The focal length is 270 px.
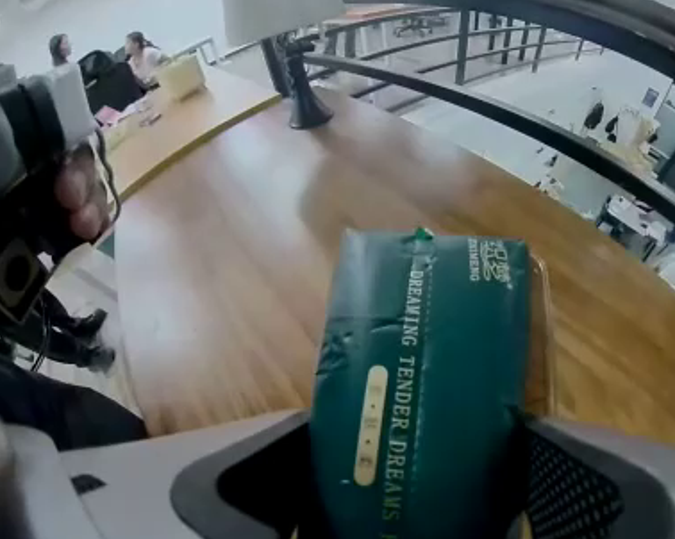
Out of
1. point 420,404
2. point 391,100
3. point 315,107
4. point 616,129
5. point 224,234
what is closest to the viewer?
point 420,404

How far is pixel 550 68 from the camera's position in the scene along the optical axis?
208.1 cm

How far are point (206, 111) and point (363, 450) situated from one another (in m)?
0.980

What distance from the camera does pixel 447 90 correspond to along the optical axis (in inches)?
17.65

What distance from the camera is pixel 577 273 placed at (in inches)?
9.33

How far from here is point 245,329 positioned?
322mm

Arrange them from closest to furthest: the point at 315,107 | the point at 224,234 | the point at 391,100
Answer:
the point at 224,234, the point at 315,107, the point at 391,100

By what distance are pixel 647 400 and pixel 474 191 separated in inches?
13.73

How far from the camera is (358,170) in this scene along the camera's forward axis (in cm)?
43.4

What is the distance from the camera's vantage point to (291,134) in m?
0.560

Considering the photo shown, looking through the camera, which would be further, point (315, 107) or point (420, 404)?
point (315, 107)

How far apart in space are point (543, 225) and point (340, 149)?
36.9 centimetres

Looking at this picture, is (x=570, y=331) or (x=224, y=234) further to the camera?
(x=224, y=234)

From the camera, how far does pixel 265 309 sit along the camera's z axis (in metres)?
0.330

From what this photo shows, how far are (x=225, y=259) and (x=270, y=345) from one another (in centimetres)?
15.9

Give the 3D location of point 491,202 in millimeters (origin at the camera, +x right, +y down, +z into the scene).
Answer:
(210, -99, 329)

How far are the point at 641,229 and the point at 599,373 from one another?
5.744 meters

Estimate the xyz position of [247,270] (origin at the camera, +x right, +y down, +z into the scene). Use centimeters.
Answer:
(-12.1, 0.1, 37.2)

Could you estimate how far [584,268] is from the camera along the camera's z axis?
237 mm

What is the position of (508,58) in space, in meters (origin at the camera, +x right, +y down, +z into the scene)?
(1.792, -2.573, 2.293)

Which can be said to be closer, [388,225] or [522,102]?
[388,225]

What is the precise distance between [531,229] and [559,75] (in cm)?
348.9

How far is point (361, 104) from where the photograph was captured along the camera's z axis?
0.580 meters
